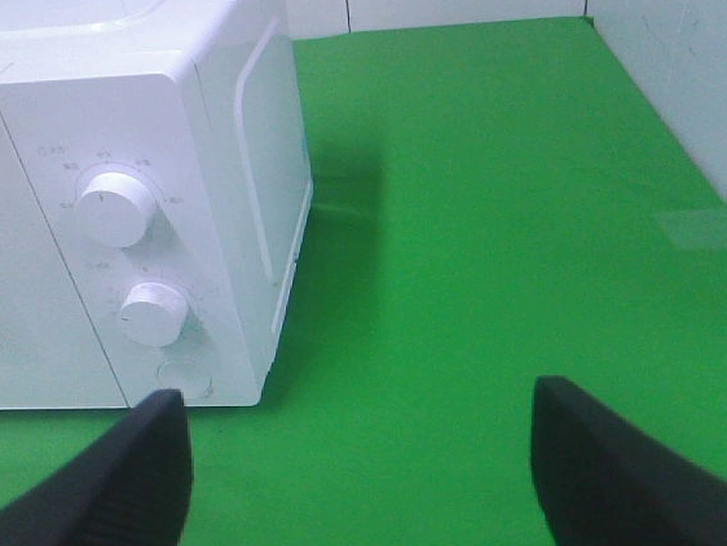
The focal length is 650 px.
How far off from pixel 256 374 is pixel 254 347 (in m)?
0.018

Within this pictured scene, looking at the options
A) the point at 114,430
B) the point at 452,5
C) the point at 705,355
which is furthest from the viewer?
the point at 452,5

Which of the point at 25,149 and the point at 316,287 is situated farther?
the point at 316,287

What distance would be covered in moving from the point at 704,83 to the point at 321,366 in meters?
0.462

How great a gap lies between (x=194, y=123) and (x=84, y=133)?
0.178 ft

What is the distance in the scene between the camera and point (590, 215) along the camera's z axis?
607mm

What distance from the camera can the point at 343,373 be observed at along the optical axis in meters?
0.465

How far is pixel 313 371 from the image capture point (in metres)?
0.466

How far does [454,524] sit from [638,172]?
17.33 inches

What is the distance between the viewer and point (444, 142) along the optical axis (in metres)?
0.728

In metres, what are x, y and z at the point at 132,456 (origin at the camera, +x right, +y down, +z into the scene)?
(-0.034, 0.027, 0.096)

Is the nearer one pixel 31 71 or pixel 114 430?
pixel 114 430

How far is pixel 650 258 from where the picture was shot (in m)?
0.555

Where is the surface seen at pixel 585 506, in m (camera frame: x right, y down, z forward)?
(0.033, 0.035, 0.100)

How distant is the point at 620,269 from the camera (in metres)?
0.545

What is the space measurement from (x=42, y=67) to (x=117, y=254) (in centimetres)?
10.3

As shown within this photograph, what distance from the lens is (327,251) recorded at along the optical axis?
1.889 feet

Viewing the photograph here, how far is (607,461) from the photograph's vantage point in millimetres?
96

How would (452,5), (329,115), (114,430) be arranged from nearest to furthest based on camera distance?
1. (114,430)
2. (329,115)
3. (452,5)

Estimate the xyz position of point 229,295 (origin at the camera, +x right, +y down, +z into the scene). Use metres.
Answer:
(-0.078, 0.013, 0.376)

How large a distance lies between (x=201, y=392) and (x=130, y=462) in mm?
341

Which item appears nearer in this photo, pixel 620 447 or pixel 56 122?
pixel 620 447

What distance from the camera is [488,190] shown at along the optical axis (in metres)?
0.646
